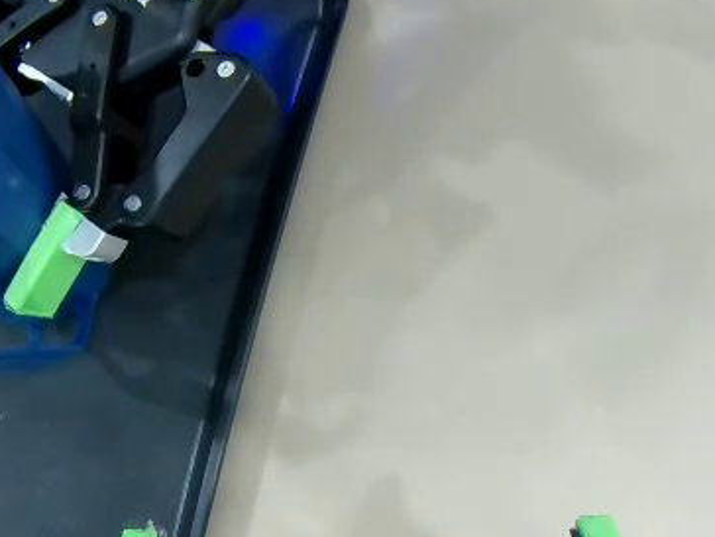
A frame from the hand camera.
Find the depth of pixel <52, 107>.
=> 232 mm
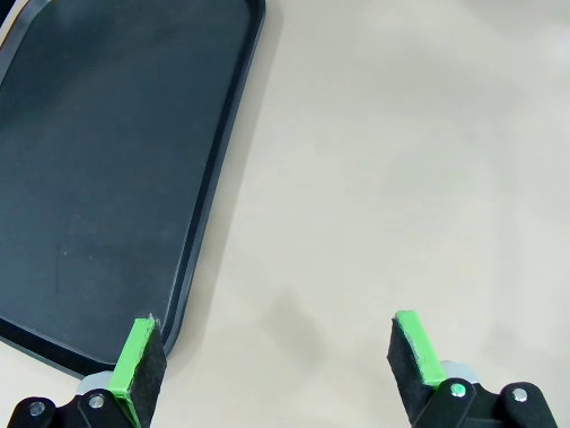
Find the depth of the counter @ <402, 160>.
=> 276 mm
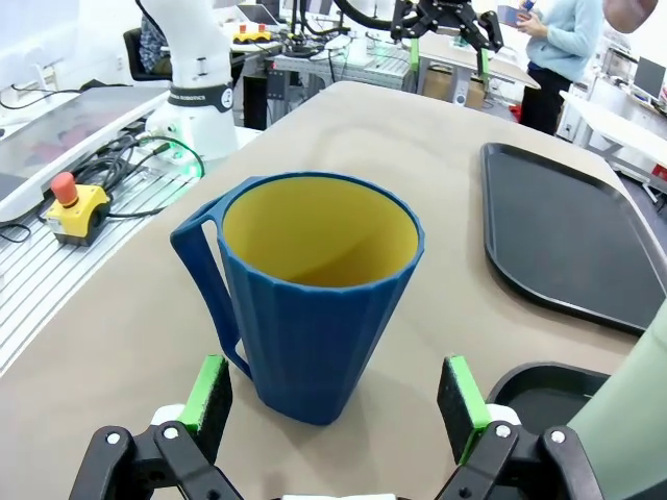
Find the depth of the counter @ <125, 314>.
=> 238 mm
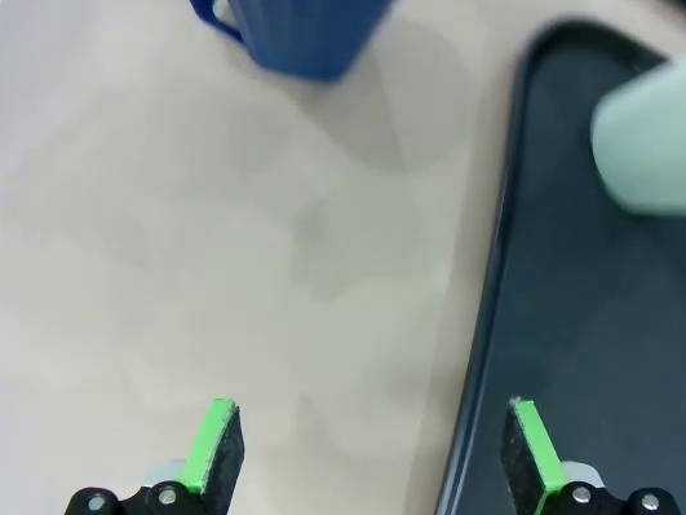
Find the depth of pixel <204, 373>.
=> 212 mm
